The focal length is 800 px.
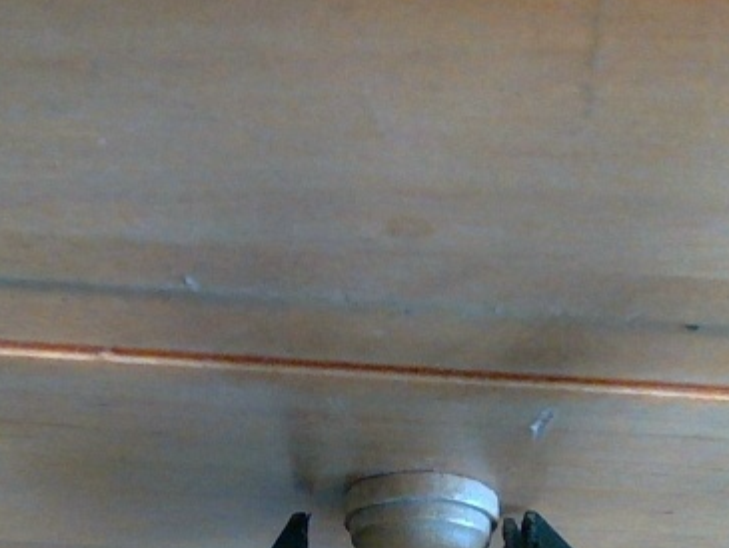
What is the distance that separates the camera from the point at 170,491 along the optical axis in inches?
3.50

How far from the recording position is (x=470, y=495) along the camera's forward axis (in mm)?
85

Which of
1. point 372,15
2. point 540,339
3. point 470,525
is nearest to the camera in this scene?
point 372,15

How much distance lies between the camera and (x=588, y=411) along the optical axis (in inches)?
2.81

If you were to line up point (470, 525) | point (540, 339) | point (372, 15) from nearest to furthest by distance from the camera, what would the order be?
point (372, 15), point (540, 339), point (470, 525)

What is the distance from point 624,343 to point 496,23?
3.1 centimetres

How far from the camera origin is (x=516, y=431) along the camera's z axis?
0.075 meters

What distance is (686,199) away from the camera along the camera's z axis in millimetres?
52

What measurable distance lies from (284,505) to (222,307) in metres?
0.041

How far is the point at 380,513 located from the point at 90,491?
0.034 meters

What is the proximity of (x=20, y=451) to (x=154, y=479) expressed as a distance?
0.048ft

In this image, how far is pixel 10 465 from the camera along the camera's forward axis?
0.082 metres

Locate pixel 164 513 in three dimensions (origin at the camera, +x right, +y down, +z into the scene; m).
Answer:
(-0.025, 0.030, 0.095)

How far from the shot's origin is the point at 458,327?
0.202 feet

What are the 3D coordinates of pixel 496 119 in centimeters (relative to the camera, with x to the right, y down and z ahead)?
(0.8, -0.9, 4.7)

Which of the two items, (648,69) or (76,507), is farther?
(76,507)

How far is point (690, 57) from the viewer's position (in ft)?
0.143

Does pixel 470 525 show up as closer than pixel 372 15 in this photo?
No

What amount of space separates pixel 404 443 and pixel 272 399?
0.051 feet

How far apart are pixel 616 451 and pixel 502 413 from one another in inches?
0.57

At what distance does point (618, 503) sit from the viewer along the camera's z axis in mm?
90

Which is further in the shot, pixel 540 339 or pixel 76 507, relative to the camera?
pixel 76 507

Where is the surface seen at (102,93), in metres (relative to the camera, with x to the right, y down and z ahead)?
(-0.015, -0.010, 0.046)
